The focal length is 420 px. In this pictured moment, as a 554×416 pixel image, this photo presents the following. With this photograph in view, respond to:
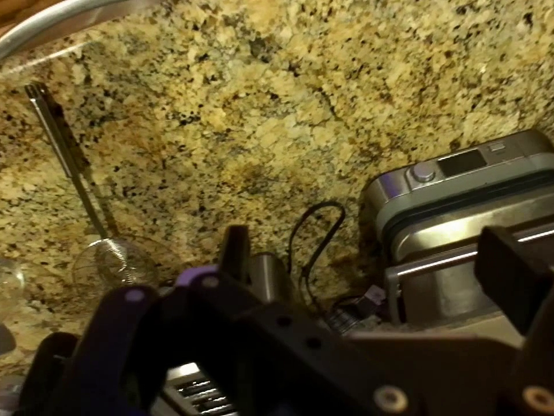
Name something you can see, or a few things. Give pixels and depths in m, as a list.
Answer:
- counter (260, 116): 0.613 m

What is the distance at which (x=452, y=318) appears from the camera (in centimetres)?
69.1

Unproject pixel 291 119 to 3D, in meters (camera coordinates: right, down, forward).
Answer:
(0.021, -0.129, 0.620)

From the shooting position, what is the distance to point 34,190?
65.5 centimetres

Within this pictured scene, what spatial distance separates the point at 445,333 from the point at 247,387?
30.96 inches

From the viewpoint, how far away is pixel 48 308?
0.81m

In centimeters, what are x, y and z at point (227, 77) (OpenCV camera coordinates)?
(-6.7, -17.7, 57.5)

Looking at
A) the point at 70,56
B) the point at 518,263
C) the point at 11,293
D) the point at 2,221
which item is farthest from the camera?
the point at 11,293

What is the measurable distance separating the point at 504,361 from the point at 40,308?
887mm

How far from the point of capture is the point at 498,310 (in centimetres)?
68.6

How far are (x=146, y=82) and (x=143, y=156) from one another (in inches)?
4.51

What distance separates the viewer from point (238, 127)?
2.034 ft

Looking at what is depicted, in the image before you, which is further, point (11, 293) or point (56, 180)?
point (11, 293)

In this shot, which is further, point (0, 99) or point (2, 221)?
point (2, 221)

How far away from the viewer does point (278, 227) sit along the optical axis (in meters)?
0.74

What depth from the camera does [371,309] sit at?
0.74 metres

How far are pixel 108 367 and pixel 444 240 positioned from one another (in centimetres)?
58.8

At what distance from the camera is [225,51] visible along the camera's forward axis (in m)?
0.55
